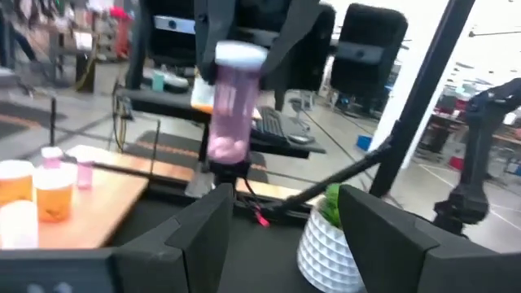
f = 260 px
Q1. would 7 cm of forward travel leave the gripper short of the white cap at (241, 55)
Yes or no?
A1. No.

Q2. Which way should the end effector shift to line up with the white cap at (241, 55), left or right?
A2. left

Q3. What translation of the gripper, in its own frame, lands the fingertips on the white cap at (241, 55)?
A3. 2.1 cm left, 5.4 cm up, 3.8 cm forward.

